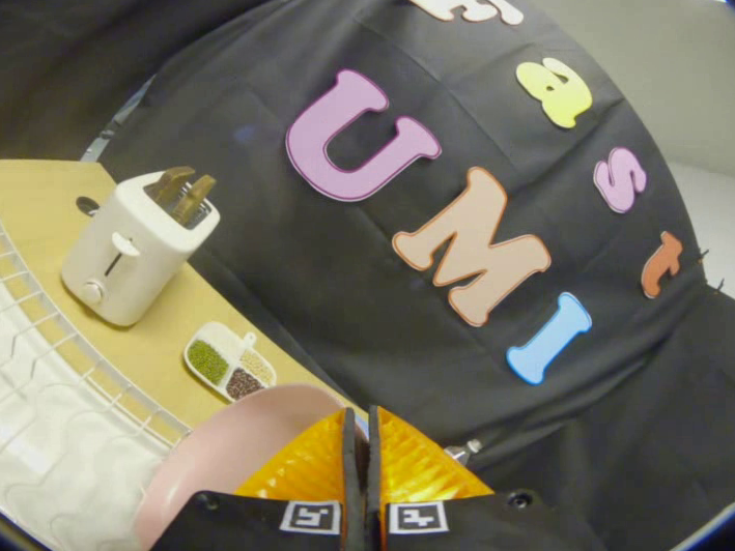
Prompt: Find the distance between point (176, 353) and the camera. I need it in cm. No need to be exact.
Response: It's about 43 cm away.

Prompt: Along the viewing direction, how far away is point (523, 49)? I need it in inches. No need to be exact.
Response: Maybe 27 in.

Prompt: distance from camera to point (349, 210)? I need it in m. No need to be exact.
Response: 0.73 m from the camera.

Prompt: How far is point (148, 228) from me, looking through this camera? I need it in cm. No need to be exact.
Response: The depth is 32 cm.

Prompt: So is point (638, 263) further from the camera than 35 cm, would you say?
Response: yes

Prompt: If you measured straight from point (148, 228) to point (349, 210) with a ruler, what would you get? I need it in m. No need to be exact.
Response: My estimate is 0.47 m.

